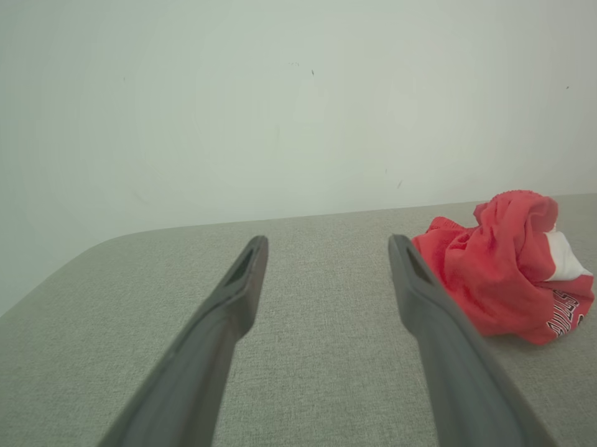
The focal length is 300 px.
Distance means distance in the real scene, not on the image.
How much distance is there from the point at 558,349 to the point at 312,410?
0.709 ft

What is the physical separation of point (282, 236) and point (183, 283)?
0.154 meters

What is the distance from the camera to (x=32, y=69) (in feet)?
2.033

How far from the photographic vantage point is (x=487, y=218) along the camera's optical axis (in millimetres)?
267

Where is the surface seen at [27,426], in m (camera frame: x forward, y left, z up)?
(0.223, 0.207, -0.155)

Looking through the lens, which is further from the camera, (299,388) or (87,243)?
(87,243)

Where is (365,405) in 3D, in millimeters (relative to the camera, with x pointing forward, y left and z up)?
(215, -51, -137)

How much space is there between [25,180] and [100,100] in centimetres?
27.0

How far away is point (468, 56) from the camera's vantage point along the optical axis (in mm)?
593

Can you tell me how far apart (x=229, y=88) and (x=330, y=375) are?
58.2 cm

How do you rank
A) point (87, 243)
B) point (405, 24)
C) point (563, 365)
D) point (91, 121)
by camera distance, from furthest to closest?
point (87, 243)
point (91, 121)
point (405, 24)
point (563, 365)

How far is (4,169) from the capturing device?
2.285 feet

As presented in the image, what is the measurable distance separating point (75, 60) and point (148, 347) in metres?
0.621

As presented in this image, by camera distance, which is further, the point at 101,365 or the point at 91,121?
the point at 91,121

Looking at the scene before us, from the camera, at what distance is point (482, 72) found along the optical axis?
60.3cm

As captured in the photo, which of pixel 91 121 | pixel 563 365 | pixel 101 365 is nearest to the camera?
pixel 563 365

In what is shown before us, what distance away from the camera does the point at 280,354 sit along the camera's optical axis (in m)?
0.262

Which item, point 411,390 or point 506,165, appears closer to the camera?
point 411,390

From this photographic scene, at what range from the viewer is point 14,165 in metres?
0.693

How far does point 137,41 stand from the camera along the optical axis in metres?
0.600

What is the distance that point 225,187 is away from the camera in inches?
27.81

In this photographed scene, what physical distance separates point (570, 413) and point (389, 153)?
0.568 metres

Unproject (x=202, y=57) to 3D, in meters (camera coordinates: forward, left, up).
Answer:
(0.608, 0.186, 0.325)
